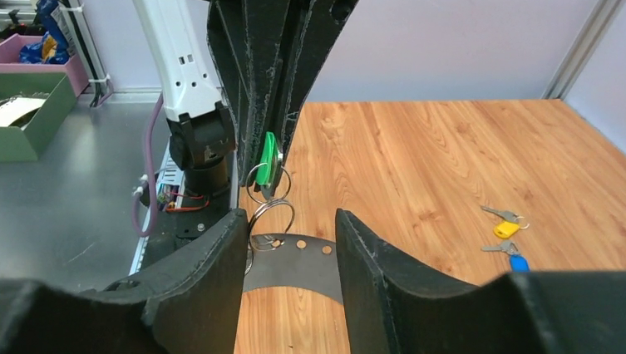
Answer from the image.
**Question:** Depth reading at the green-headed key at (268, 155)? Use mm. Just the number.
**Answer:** 140

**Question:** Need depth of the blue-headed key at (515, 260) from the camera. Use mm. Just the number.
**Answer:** 490

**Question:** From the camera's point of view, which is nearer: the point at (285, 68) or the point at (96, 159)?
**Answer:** point at (285, 68)

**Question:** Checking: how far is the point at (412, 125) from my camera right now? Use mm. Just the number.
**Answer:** 712

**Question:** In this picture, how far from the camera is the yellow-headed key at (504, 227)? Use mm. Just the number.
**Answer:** 532

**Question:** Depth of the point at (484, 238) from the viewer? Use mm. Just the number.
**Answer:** 518

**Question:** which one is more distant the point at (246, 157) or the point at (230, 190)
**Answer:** point at (230, 190)

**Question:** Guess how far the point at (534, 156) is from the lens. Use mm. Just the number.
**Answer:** 664

